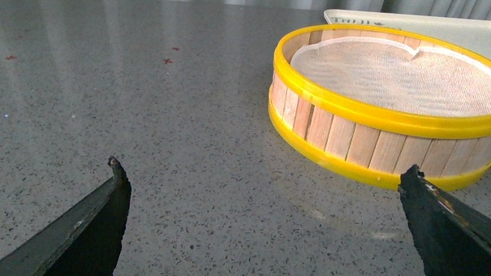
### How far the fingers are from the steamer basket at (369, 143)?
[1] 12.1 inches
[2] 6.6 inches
2

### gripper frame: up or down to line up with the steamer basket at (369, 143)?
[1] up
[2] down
2

